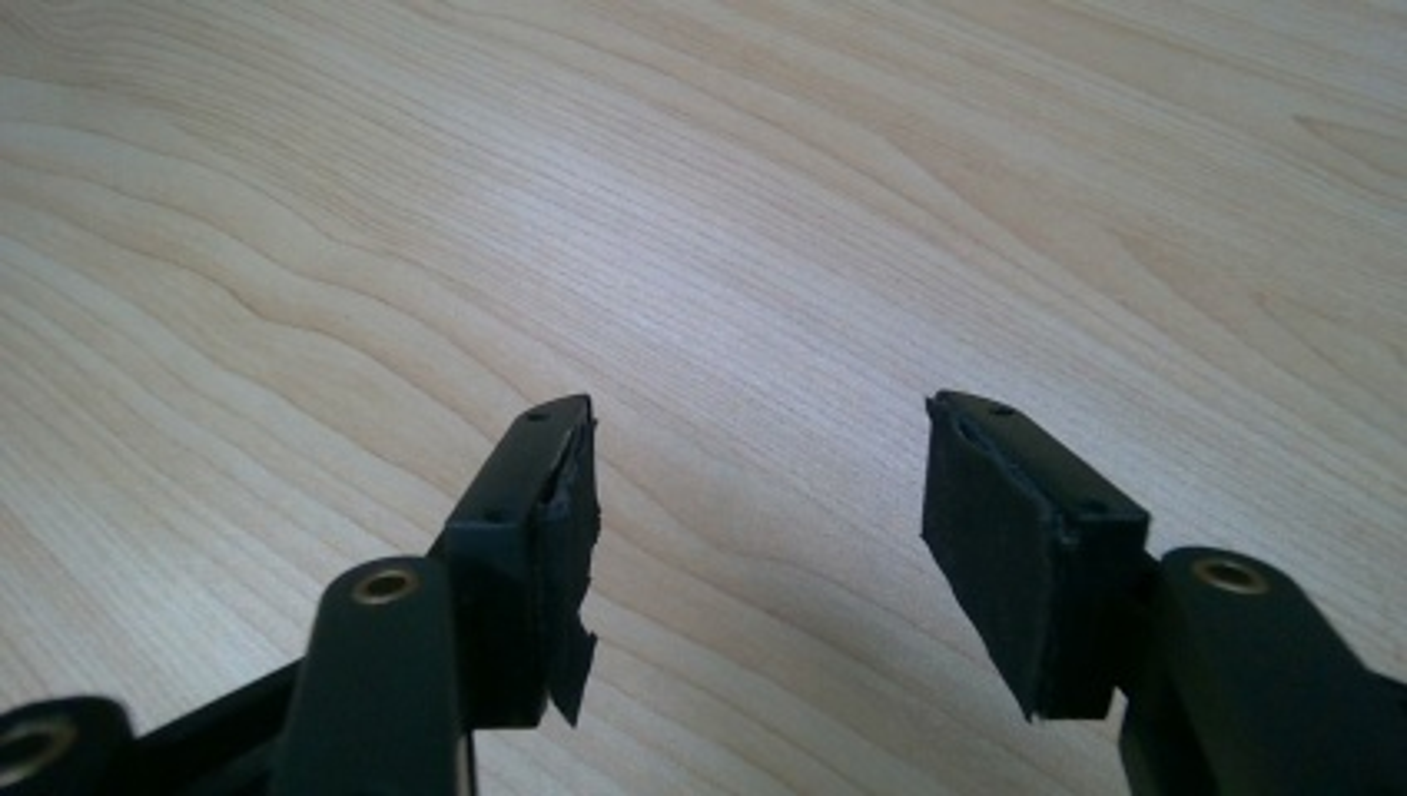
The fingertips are 47 millimeters off the tabletop.
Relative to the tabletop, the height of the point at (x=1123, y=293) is 0 millimeters.
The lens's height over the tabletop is 154 millimeters.
